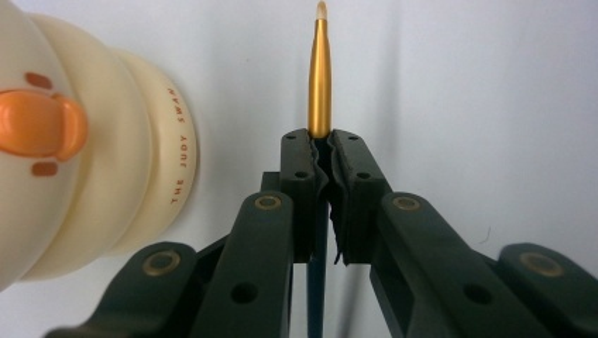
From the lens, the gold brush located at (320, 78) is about 11 centimetres away.
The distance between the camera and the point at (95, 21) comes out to 18 centimetres.
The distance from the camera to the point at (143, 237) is 14 centimetres.
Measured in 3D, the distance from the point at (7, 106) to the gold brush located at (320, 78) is 8 centimetres.
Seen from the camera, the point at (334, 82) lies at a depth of 14 centimetres.
